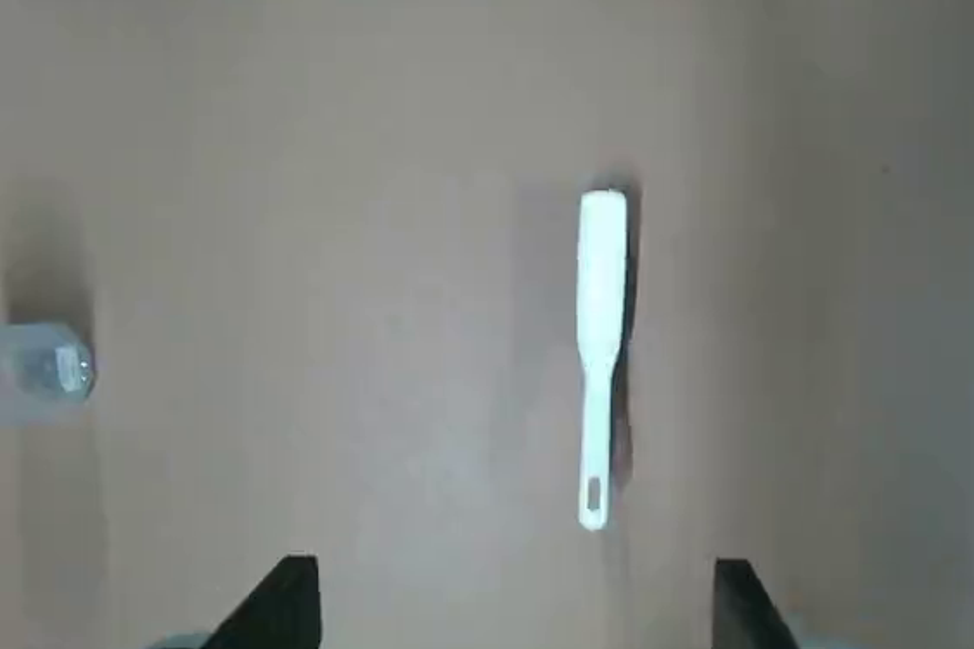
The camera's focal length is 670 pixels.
The lateral shift required before the jaws line up with the brush @ column 597, row 352 is 3.5 cm to the right.
Measured along the approach axis, the fingertips are short of the brush @ column 597, row 352 by 40.6 cm.
